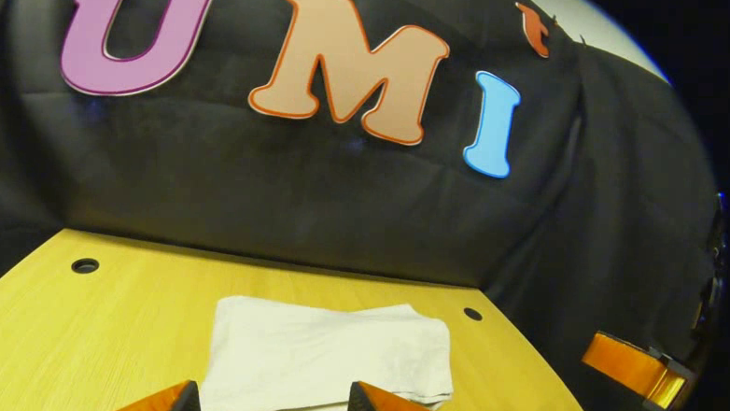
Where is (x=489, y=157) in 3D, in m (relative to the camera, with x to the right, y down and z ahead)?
(0.285, -0.131, 0.630)

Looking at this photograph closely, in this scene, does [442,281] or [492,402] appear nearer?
[492,402]

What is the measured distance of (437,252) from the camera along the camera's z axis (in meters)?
0.687

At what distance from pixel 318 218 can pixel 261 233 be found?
11.2 centimetres

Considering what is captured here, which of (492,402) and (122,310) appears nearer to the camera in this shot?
(122,310)

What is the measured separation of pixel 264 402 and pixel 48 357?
0.302 metres

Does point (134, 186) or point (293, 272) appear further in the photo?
point (293, 272)

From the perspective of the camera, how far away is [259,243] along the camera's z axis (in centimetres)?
53.8

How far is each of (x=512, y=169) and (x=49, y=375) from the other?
95.6 cm

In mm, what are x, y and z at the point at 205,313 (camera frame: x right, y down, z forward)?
(-243, 187, 386)

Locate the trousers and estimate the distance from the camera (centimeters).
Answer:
(326, 368), 27.7 centimeters

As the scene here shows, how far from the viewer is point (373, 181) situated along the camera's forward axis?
0.551 meters

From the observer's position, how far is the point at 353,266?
0.630 metres

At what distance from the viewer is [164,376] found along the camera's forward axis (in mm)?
240

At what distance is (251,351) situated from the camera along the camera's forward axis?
0.285 meters

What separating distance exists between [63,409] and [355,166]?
1.954 feet

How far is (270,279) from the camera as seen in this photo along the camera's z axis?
539 mm

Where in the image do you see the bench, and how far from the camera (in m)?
(55, 340), 0.188 m

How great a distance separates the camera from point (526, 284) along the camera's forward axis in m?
0.892
